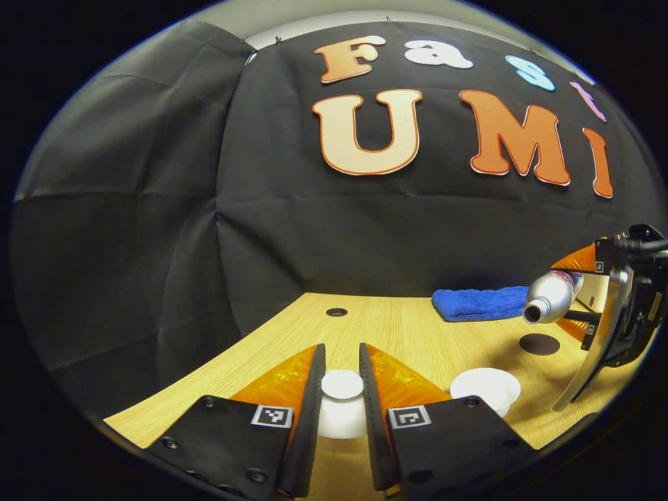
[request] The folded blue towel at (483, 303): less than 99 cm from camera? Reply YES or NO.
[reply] YES
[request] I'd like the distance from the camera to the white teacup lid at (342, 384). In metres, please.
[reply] I'd estimate 0.09 m.
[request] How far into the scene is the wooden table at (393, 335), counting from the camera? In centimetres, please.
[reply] It's roughly 43 cm from the lens.
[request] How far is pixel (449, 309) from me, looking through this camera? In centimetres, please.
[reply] Approximately 48 cm.
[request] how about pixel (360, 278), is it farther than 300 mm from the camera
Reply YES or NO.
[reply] YES
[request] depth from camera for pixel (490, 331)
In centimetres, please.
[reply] Its depth is about 37 cm.
